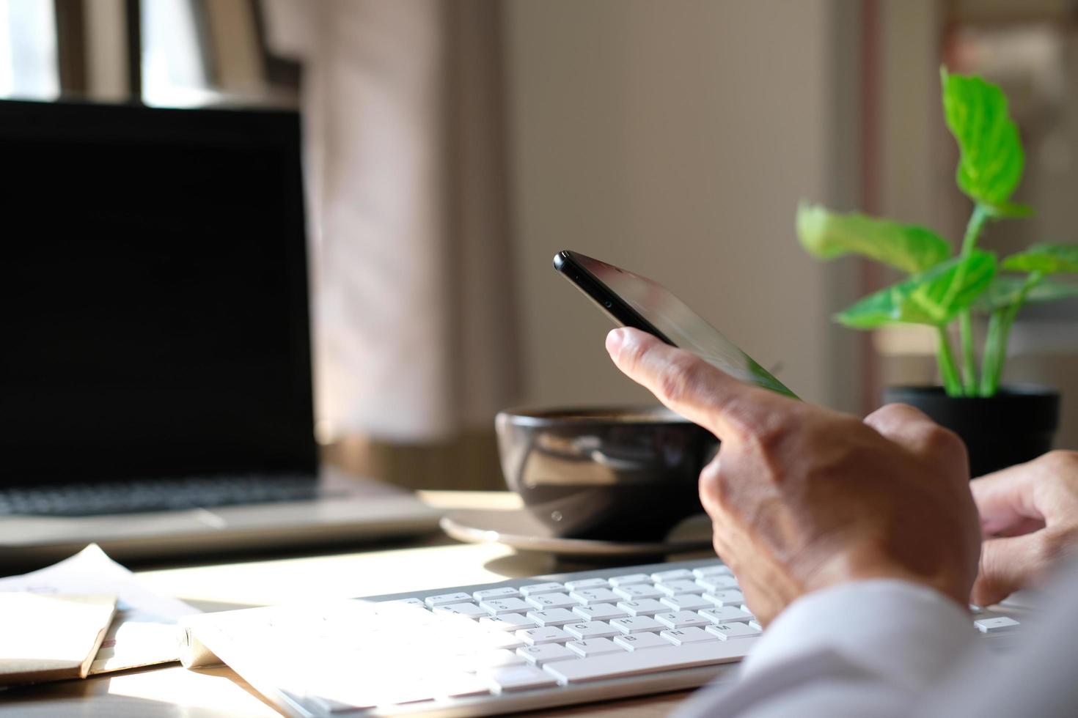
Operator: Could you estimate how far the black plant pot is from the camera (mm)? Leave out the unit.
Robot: 862
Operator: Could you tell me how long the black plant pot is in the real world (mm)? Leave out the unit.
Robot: 85
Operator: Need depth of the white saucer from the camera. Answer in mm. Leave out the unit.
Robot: 837
